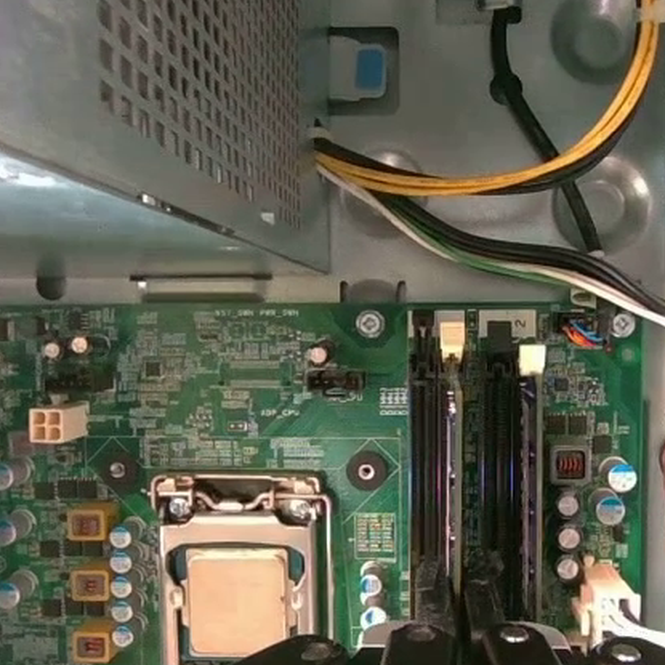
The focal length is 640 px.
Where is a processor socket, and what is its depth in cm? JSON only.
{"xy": [237, 601], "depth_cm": 18.4}
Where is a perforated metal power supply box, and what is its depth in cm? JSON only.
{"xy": [146, 82], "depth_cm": 7.3}
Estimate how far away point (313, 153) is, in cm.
16.8
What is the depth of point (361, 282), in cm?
19.4
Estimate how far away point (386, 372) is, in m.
0.186
